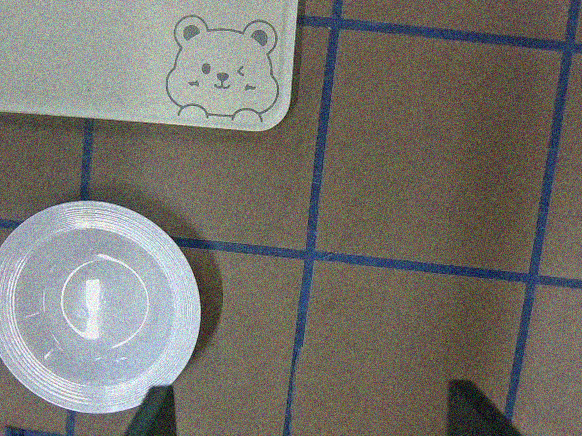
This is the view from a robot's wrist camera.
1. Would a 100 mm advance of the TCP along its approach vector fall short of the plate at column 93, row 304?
Yes.
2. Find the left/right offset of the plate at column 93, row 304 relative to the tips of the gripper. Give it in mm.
Roughly 210 mm left for the plate at column 93, row 304.
